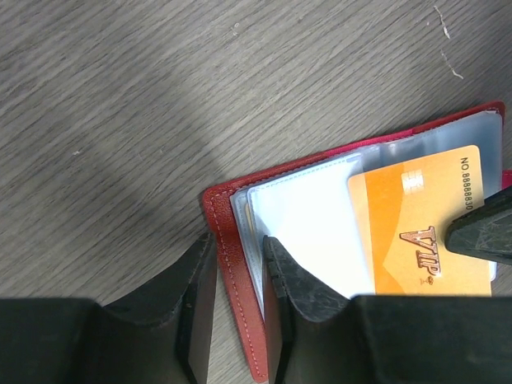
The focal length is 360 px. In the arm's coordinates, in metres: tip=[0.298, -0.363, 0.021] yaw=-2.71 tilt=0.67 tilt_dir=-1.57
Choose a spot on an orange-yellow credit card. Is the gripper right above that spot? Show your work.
Orange-yellow credit card: at (411, 195)
Going straight down, the gripper lands at: (233, 239)
Error right in the picture ≈ 0.080 m
Error up in the picture ≈ 0.016 m
Picture right, in the arm's axes = (cos(yaw), sin(yaw)) = (cos(-2.71), sin(-2.71)) = (-0.908, -0.418)
Picture up, in the arm's axes = (-sin(yaw), cos(yaw)) = (0.418, -0.908)
Move = error right * picture right + error up * picture up = 0.080 * (-0.908, -0.418) + 0.016 * (0.418, -0.908) = (-0.066, -0.048) m
Goal = tip + move = (0.298, -0.363) + (-0.066, -0.048) = (0.232, -0.411) m
Length of the move = sqrt((-0.066)^2 + (-0.048)^2) = 0.082 m
Lined up (within 0.02 m)? 0.082 >= 0.02, so no
